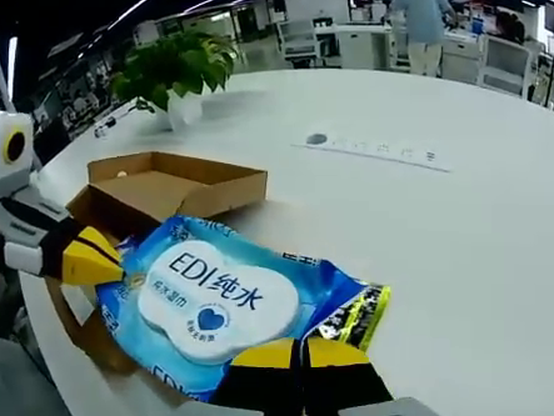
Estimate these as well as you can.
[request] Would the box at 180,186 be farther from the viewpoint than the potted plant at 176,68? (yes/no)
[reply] no
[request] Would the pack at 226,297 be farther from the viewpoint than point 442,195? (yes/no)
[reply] no
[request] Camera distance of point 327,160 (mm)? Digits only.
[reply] 429
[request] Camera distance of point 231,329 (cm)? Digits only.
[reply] 12.9
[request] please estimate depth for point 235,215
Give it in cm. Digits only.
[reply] 37.4
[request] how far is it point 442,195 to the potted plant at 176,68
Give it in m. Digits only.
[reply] 0.661
